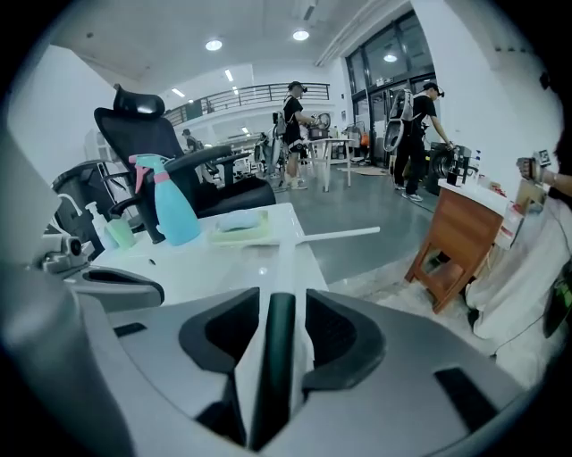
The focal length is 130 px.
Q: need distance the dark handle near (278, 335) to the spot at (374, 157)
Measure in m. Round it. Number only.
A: 5.26
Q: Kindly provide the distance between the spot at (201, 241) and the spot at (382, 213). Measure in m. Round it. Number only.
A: 1.56
